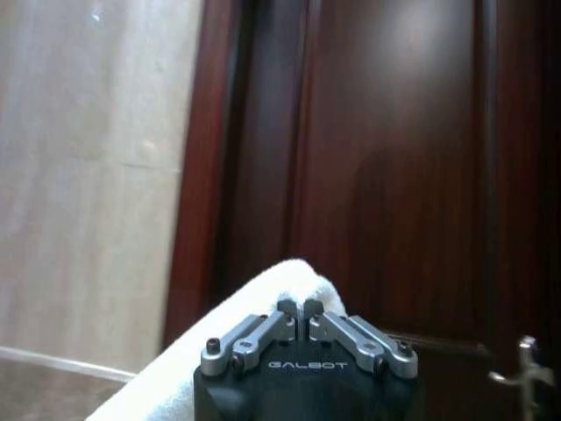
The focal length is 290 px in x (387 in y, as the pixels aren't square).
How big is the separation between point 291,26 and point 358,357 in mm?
707

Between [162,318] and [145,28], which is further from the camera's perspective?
[145,28]

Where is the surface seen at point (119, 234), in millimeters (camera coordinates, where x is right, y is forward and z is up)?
(-324, 563, -30)

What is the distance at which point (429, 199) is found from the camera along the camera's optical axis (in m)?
0.620

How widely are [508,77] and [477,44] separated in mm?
89

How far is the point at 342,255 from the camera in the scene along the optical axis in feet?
2.036

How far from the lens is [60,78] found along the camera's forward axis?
0.623 m

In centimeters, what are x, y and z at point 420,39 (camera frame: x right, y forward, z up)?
(32.3, 67.4, 30.9)

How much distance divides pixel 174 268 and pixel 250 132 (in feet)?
0.918

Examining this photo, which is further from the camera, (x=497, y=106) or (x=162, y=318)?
(x=497, y=106)

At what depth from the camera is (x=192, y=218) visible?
539mm

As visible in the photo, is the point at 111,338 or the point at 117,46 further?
the point at 117,46

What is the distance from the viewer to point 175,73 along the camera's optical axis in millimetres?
607

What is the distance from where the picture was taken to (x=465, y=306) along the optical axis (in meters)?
0.581

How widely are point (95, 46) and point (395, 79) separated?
0.679 m

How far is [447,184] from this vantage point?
2.035ft

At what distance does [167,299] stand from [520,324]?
0.685 m

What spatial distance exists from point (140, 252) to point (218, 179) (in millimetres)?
186

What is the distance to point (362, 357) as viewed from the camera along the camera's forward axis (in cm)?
11.9

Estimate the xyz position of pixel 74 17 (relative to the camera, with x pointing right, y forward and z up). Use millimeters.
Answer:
(-470, 640, 330)

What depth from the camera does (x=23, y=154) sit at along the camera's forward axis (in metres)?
0.600
